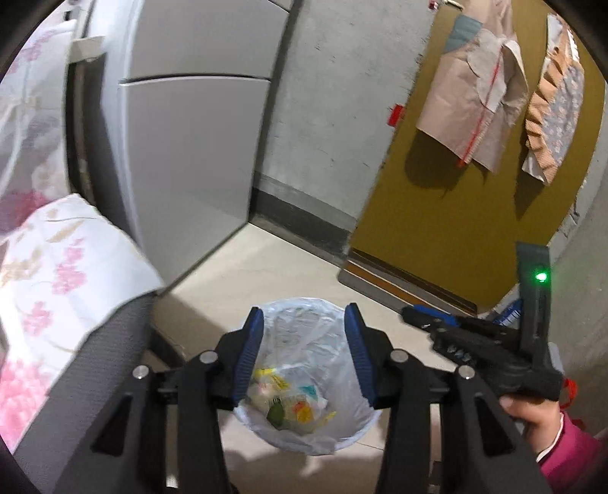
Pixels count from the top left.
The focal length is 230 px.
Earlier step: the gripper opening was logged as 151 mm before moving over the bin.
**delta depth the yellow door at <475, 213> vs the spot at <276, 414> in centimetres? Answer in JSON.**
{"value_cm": 17.1}

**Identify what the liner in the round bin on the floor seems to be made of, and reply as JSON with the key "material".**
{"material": "plastic"}

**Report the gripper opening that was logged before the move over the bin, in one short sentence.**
The logged gripper opening was 151 mm.

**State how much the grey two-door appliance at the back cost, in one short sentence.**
I can't tell its price from a photo.

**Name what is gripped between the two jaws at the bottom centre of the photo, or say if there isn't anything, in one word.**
Nothing

